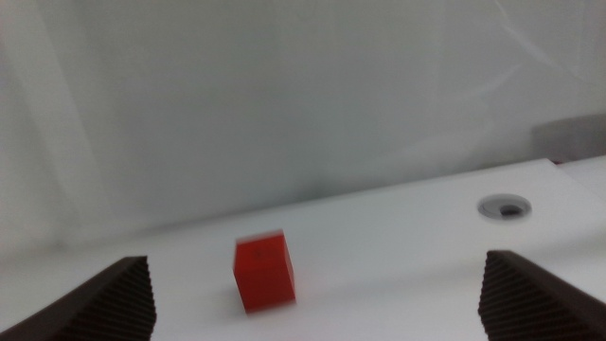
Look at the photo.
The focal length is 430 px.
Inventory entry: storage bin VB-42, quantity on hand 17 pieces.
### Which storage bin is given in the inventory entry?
The storage bin is VB-42.

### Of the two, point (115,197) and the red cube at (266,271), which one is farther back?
Point (115,197)

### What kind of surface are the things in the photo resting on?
A plain white tabletop

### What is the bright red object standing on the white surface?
It is a red cube-shaped block.

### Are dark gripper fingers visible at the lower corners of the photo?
Yes, they are.

